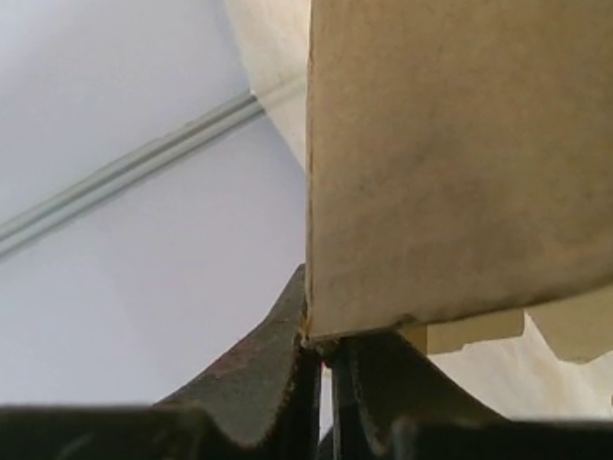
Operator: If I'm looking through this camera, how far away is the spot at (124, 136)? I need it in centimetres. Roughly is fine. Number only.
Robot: 86
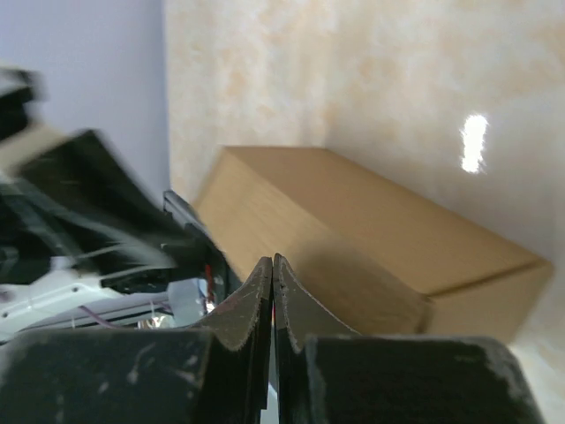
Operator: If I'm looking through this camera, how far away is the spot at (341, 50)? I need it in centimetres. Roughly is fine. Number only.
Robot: 26
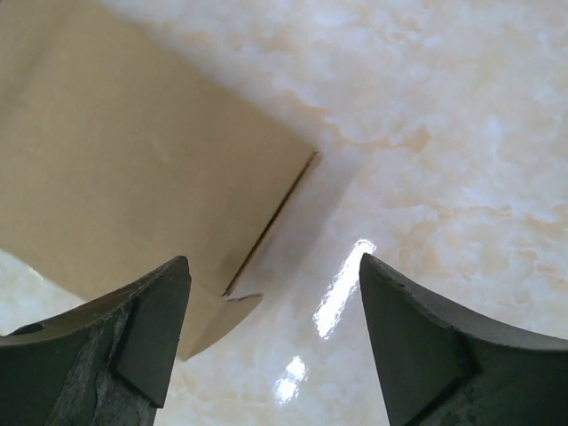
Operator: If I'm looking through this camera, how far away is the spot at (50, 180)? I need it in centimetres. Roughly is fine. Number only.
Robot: 18
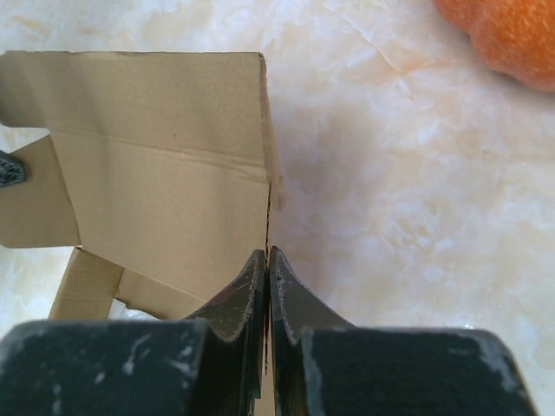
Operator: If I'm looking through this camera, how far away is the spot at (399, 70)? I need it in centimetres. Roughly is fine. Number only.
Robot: 26
